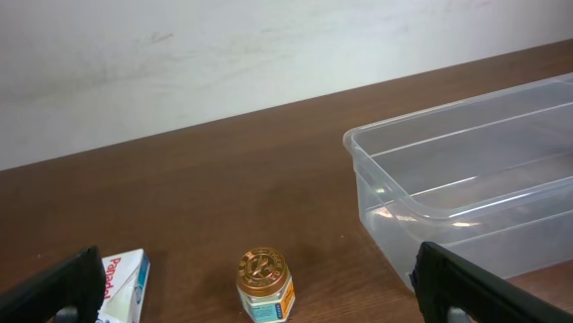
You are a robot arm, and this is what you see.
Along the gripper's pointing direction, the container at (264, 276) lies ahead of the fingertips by 10 centimetres.
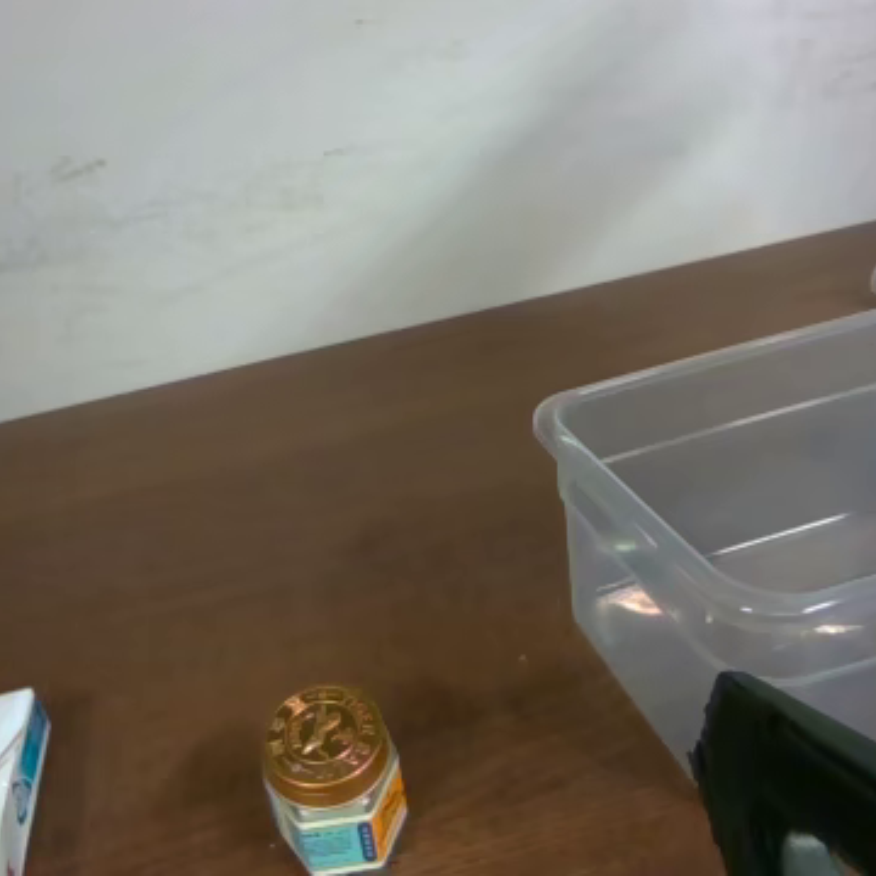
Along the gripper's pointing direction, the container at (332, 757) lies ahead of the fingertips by 10 centimetres.
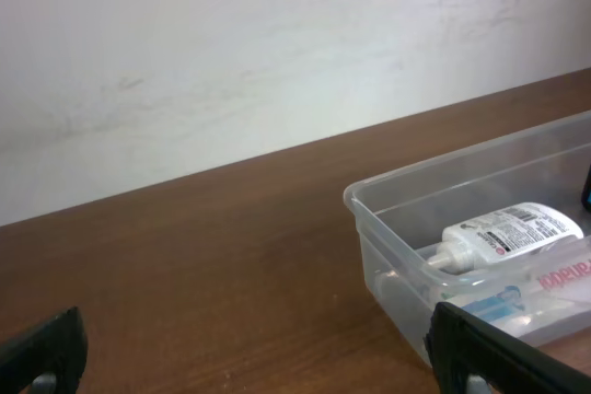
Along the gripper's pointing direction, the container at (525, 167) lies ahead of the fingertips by 25 centimetres.
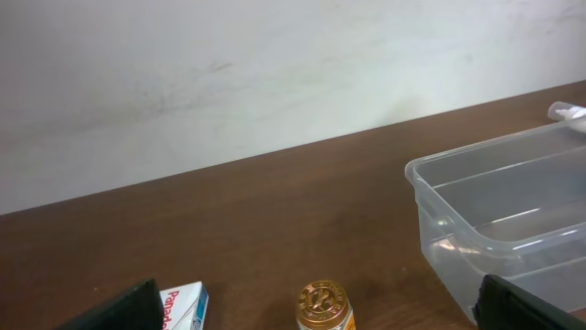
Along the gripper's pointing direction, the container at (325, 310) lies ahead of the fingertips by 10 centimetres.
